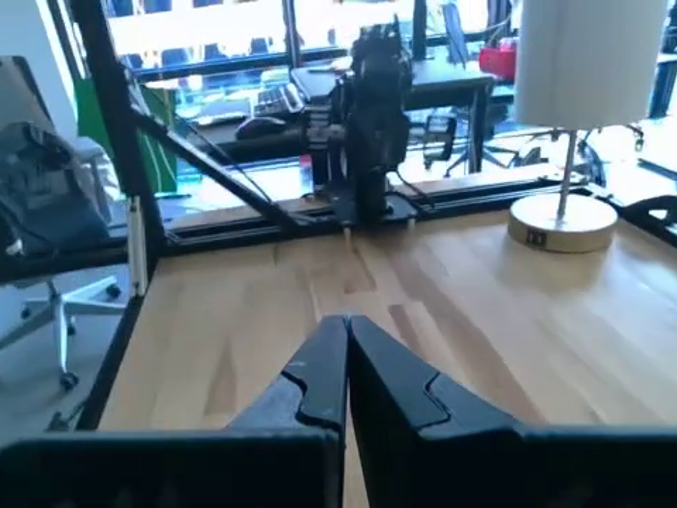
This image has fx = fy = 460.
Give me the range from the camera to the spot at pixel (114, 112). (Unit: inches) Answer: approximately 24.0 inches
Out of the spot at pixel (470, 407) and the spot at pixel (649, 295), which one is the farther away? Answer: the spot at pixel (649, 295)
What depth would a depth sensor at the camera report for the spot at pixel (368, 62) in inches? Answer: approximately 22.3 inches
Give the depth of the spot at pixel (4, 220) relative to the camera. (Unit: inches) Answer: approximately 26.2 inches
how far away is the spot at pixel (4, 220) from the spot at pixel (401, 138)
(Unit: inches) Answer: approximately 24.0 inches
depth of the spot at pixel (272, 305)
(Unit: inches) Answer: approximately 23.2 inches
